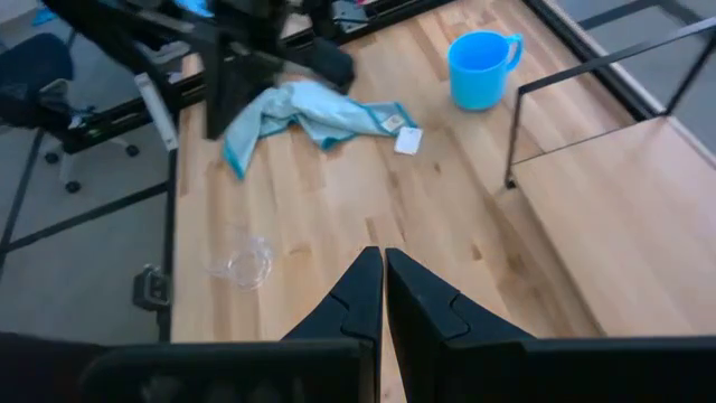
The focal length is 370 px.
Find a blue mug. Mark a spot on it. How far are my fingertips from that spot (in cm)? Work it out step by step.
Where the fingertips would meet: pixel (392, 262), depth ~ 10.9 cm
Blue mug: pixel (478, 54), depth ~ 56.0 cm
Forward = object depth - fingertip depth = 56.0 - 10.9 = 45.1 cm
Right of the fingertips ~ 17.7 cm
Down from the fingertips ~ -24.4 cm
Distance = sqrt(forward**2 + right**2 + down**2) = sqrt(45.1**2 + 17.7**2 + (-24.4)**2) = 54.2 cm
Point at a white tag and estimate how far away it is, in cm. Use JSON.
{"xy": [411, 134], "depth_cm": 58.9}
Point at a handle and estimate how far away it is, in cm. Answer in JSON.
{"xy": [516, 38], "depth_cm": 53.2}
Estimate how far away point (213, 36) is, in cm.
26.7
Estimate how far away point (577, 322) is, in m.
0.403
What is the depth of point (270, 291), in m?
0.517
